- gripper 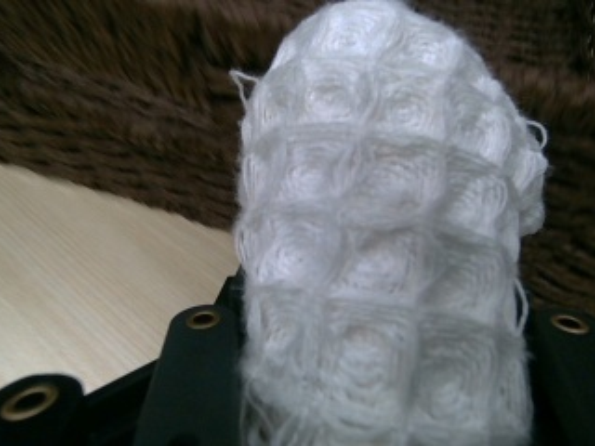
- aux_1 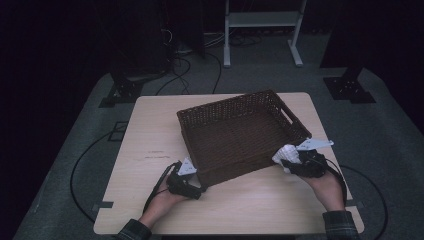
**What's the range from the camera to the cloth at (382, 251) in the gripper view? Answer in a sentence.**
Seen from the camera, the cloth at (382, 251) in the gripper view lies at a depth of 6.1 cm.

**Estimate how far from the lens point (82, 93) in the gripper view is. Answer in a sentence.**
Point (82, 93) in the gripper view is at a depth of 13.6 cm.

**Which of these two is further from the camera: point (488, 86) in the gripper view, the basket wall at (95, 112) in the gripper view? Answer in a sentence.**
Out of point (488, 86) in the gripper view and the basket wall at (95, 112) in the gripper view, the one further from the camera is the basket wall at (95, 112) in the gripper view.

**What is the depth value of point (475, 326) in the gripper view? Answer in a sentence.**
The depth at point (475, 326) in the gripper view is 6.0 cm.

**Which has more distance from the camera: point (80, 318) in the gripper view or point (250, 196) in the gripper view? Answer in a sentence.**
Between point (250, 196) in the gripper view and point (80, 318) in the gripper view, the greater distance from the camera belongs to point (80, 318) in the gripper view.

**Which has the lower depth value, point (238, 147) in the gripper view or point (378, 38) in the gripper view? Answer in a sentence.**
Comparing point (238, 147) in the gripper view with point (378, 38) in the gripper view, the nearer to the camera is point (378, 38) in the gripper view.

